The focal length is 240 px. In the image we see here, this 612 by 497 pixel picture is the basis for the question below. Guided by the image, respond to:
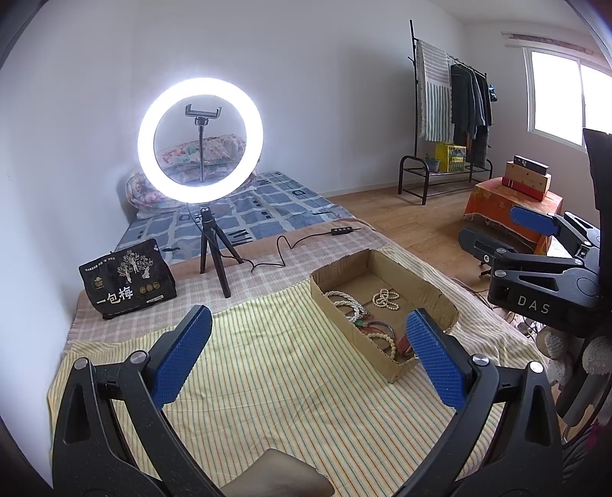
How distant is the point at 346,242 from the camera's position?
68.4cm

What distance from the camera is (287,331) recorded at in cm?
40.8

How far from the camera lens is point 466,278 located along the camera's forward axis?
0.955m

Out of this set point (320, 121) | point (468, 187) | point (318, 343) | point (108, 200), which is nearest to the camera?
point (318, 343)

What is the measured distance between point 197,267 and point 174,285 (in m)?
0.099

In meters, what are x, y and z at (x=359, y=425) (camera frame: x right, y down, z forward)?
(0.073, 0.253, 0.245)

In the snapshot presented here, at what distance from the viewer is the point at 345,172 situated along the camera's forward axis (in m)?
1.992

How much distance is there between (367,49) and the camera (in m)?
1.488

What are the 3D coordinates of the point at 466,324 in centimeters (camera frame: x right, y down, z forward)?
(32.0, 16.6, 37.4)

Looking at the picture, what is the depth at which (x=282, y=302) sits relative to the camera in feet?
1.560

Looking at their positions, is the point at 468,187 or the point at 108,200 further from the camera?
the point at 468,187

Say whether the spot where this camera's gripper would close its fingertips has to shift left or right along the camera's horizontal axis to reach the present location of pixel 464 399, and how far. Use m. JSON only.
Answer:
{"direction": "right", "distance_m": 0.054}

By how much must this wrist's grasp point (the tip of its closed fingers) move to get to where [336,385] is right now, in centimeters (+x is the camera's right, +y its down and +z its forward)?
(4.4, 18.3, 17.6)

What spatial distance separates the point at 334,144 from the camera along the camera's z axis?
183.2cm

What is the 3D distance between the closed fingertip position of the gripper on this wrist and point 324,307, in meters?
0.312

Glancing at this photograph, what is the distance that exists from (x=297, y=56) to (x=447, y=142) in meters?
1.562

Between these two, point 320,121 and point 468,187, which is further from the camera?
point 468,187

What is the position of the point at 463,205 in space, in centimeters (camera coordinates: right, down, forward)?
(141.5, -32.2, 177.7)

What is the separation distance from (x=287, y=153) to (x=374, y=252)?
4.685 feet

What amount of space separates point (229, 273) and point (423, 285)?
455mm

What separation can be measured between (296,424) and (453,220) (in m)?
1.732

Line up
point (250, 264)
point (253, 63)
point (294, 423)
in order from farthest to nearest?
point (253, 63)
point (250, 264)
point (294, 423)

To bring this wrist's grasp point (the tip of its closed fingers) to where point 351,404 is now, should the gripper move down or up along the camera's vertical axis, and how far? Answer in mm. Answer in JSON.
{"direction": "down", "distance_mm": 199}

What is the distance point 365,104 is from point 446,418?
83.50 inches

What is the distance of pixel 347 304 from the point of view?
44.4 cm

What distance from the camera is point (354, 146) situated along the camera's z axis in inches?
75.09

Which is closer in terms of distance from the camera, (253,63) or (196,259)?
(196,259)
